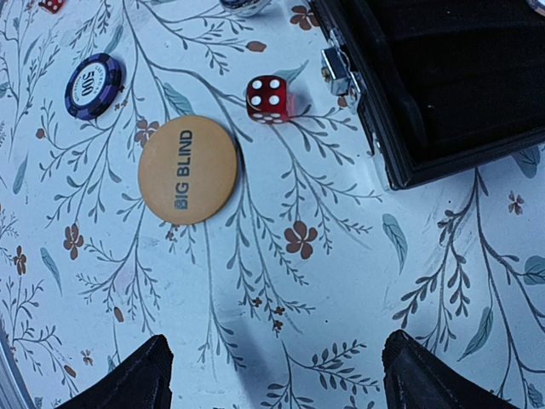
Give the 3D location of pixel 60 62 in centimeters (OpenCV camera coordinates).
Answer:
(-14.5, -9.5, 14.5)

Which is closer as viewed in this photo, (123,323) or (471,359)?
(471,359)

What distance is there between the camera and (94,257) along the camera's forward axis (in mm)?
130

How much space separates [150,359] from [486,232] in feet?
0.46

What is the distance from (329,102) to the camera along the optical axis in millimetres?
117

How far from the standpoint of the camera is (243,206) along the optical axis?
4.72 inches

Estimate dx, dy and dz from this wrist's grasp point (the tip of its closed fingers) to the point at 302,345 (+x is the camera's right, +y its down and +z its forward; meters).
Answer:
(0.011, 0.008, 0.020)

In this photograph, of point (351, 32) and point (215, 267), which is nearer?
point (351, 32)

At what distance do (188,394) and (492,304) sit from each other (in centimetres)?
15.1

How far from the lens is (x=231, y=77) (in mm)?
124

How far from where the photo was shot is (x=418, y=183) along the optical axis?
81 mm

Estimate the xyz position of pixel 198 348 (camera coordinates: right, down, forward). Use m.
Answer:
(-0.035, 0.067, 0.119)

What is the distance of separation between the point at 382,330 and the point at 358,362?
0.059ft

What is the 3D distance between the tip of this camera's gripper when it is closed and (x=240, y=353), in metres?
0.03

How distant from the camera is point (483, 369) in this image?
0.323 feet

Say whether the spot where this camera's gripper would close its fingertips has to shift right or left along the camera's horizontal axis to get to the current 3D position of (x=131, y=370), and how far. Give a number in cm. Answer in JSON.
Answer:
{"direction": "left", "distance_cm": 4.2}

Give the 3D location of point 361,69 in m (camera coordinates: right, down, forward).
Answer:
(0.028, -0.042, 0.083)

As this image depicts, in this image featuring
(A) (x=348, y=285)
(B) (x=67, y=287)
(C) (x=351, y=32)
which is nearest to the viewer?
(C) (x=351, y=32)

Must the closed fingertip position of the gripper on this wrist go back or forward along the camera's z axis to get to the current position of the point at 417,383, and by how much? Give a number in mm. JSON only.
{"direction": "back", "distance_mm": 24}

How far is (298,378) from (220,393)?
0.127 feet

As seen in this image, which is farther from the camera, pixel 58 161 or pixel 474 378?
pixel 58 161

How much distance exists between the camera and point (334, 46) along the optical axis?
0.294 feet

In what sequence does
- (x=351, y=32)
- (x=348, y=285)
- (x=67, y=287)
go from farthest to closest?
1. (x=67, y=287)
2. (x=348, y=285)
3. (x=351, y=32)

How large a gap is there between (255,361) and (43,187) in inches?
6.22

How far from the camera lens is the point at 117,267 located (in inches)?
5.03

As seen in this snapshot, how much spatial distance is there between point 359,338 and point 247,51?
0.452 feet

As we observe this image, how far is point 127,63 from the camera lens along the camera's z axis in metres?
0.13
